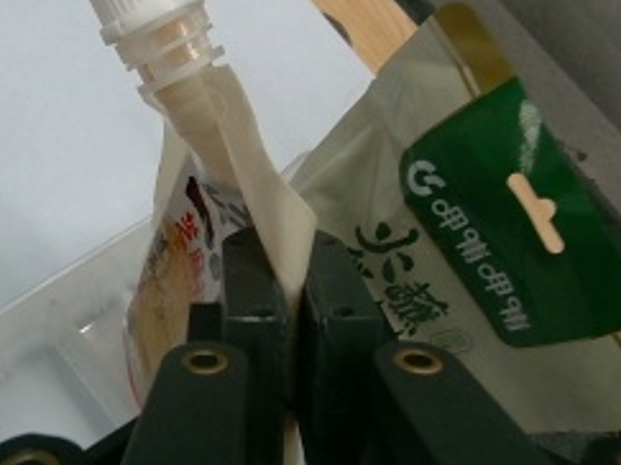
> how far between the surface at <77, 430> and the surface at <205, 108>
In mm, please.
Approximately 198 mm.
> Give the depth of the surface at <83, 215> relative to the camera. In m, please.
Approximately 0.267 m.
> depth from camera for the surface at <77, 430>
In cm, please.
Approximately 23.2 cm.
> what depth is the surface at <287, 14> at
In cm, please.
Approximately 37.1 cm.
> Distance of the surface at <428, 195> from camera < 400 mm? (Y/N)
Y.
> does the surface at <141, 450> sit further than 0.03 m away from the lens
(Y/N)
Y.
